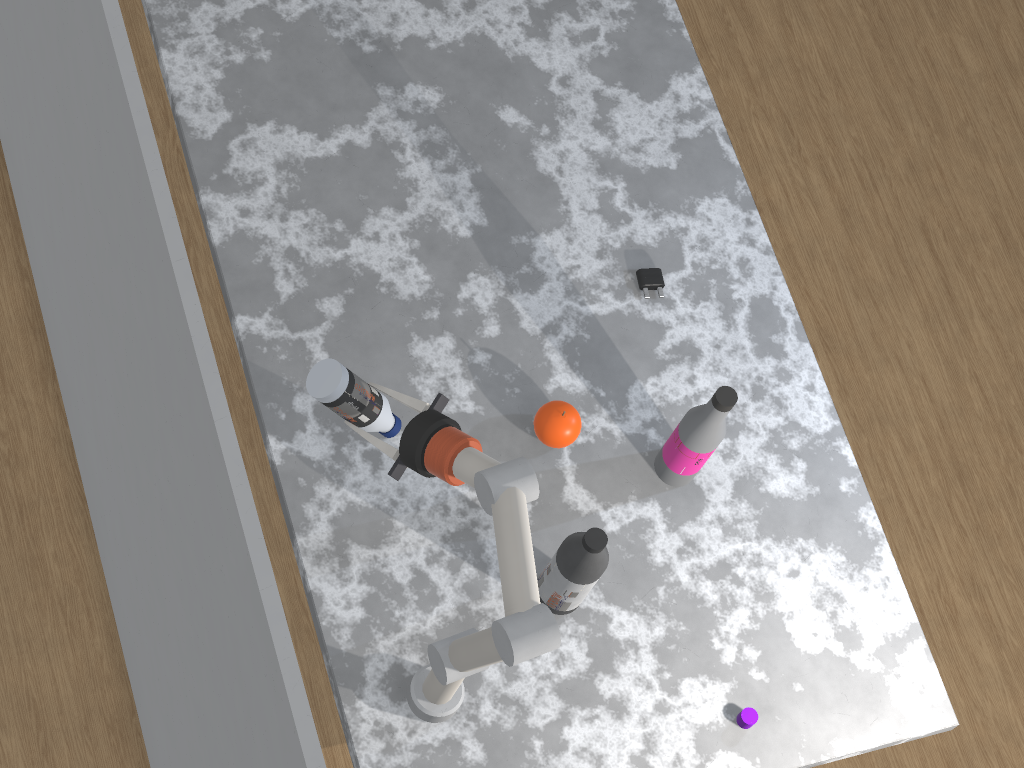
Give the depth of pixel [78, 390] relative to the camera.
Answer: 3.40 m.
is the cap at [747, 718] behind pixel [946, 183] depth-wise
(Y/N)
Answer: N.
Please report the distance between the lens and the plug at [650, 281].
Answer: 2.95 m.
what is distance of the bottle at [573, 570] to the camera
Answer: 2.59 m.
Next: pixel [859, 757] or pixel [224, 662], which is closer to the camera?
Answer: Pixel [224, 662].
